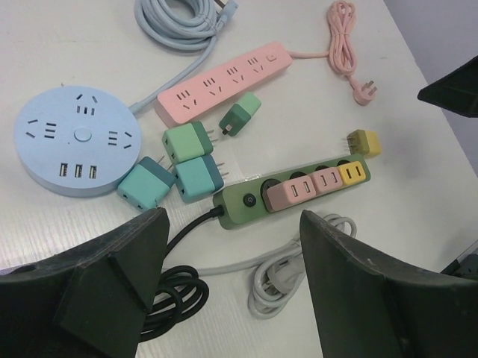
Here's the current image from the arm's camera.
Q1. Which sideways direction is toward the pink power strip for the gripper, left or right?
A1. left

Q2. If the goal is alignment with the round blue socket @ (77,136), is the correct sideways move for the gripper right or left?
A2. left

